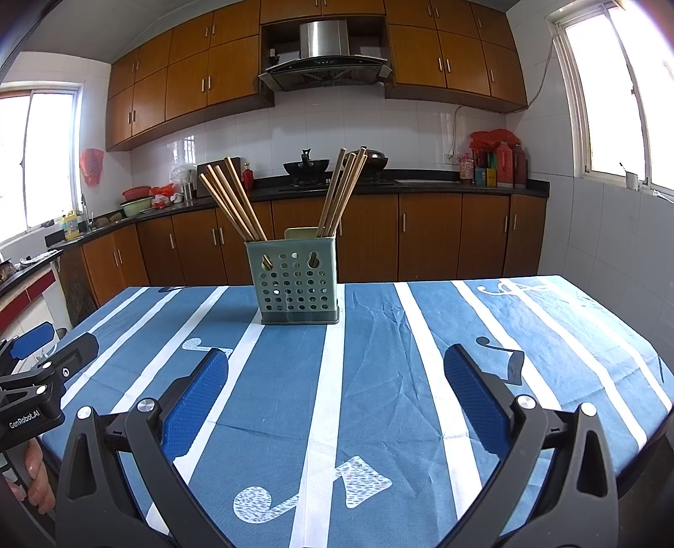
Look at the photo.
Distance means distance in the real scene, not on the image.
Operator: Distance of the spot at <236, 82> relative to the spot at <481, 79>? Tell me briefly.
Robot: About 1.78 m, straight-line.
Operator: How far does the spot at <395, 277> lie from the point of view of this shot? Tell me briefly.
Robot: I'd estimate 1.67 m.
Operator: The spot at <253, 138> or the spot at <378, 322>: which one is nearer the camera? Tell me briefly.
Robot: That's the spot at <378, 322>.
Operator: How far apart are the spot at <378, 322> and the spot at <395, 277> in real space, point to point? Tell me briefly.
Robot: approx 1.29 m
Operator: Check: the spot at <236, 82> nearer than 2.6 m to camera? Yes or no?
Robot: yes
